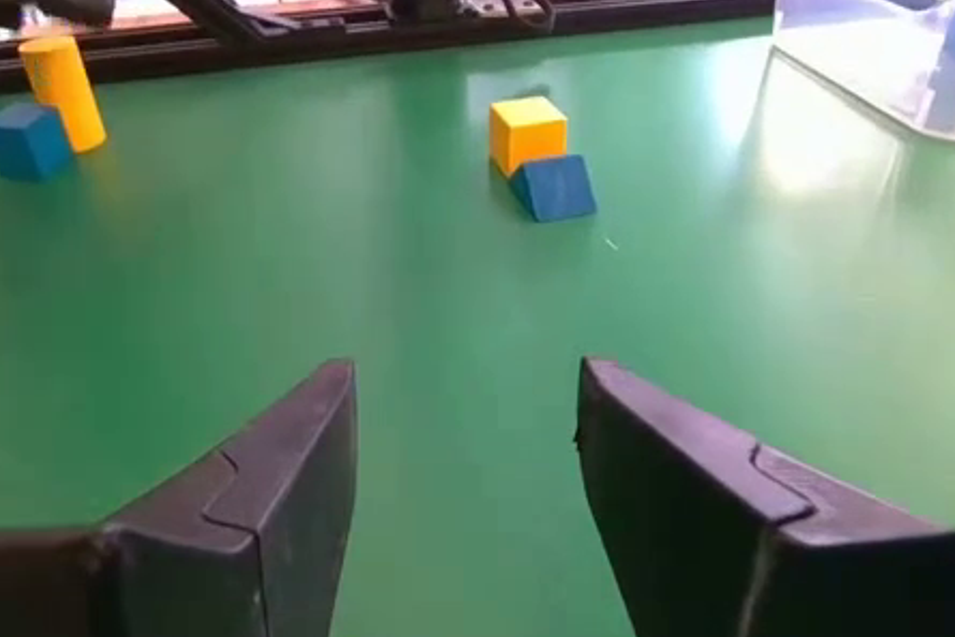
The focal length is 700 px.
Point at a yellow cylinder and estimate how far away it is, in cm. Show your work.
Pixel: (61, 91)
Endpoints: (35, 98), (88, 80)
Size in the image = √((88 − 35)² + (98 − 80)²) = 56 px
Actual size ≈ 2.9 cm
Depth = focal length × actual size / size in the image = 700 × 2.9 / 56 = 36.2 cm
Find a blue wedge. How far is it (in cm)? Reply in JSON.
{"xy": [559, 187], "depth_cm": 31.5}
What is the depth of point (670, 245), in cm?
29.4
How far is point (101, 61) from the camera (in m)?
0.486
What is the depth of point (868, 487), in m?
0.193
